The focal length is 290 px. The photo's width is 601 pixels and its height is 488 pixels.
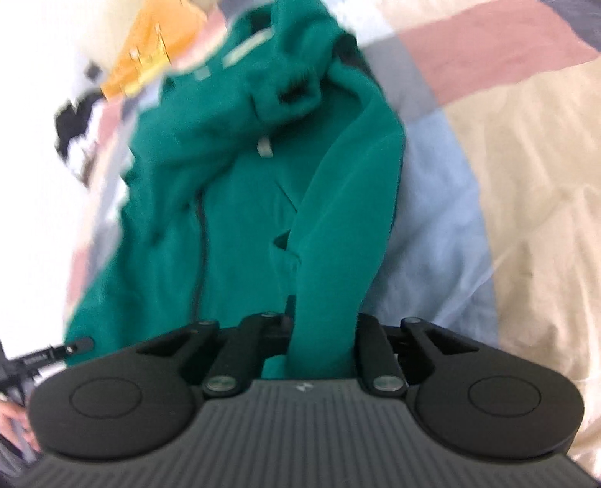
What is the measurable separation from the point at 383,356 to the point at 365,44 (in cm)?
39.7

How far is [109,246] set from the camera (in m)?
0.56

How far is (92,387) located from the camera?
0.150ft

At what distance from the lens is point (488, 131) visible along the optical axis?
0.19m

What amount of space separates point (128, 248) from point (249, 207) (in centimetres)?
25.0

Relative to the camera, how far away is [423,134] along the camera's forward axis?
22.5 cm

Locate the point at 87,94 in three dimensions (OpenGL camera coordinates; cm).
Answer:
(-127.5, 86.7, -114.7)

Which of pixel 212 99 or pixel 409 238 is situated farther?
pixel 212 99

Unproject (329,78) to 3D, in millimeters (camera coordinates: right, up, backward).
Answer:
(31, 179, -270)

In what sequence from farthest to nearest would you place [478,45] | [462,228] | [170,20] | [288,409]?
[170,20]
[478,45]
[462,228]
[288,409]

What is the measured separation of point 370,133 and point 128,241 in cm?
39.9

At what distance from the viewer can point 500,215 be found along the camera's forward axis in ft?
0.56

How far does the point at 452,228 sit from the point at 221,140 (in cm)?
23.9

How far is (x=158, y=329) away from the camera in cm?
31.3

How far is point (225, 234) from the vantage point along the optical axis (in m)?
0.30

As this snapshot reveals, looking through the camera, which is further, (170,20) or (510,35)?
(170,20)

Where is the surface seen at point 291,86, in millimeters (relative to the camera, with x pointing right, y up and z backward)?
(-9, 150, -241)

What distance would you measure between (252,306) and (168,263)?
160 millimetres

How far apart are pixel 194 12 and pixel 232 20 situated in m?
0.35

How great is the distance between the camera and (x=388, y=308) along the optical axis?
0.651ft

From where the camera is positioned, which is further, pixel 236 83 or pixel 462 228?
pixel 236 83

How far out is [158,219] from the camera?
36.0 cm

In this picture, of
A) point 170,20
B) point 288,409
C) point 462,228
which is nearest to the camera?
point 288,409
